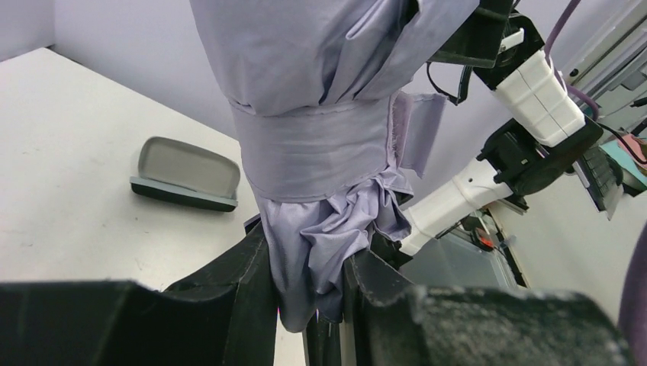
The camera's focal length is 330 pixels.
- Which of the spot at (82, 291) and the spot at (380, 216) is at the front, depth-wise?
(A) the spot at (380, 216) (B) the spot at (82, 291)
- B
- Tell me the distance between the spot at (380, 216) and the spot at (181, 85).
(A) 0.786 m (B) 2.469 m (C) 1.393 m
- A
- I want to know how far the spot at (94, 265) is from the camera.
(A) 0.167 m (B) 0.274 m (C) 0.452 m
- C
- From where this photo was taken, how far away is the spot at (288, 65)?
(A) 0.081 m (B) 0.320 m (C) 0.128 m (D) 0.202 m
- A
